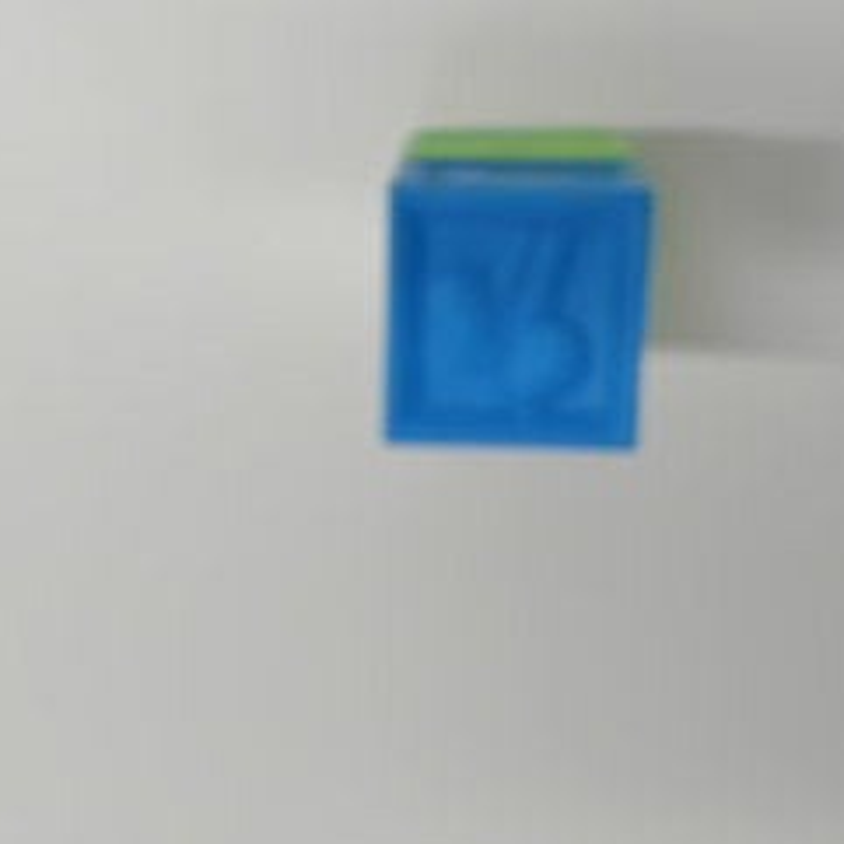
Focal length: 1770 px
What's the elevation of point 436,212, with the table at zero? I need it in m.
0.104
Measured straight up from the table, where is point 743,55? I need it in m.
0.000
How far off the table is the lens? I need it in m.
0.462
